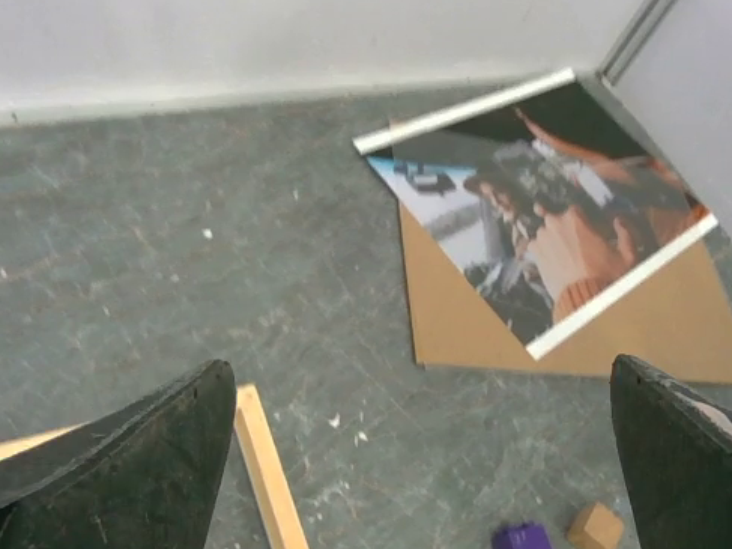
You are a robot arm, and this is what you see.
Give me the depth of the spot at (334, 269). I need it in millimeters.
around 604 millimeters
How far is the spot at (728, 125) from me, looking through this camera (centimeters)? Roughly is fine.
around 83 centimeters
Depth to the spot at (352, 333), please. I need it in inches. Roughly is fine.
around 23 inches
